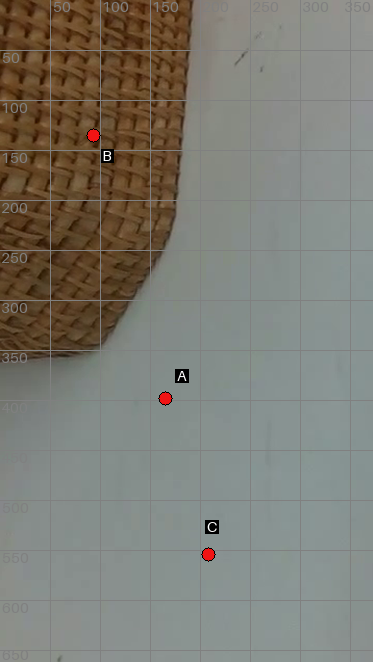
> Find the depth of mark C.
The z-distance from the camera to mark C is 29.1 centimeters.
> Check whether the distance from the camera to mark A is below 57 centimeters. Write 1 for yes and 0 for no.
1
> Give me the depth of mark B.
The scene depth at mark B is 31.8 centimeters.
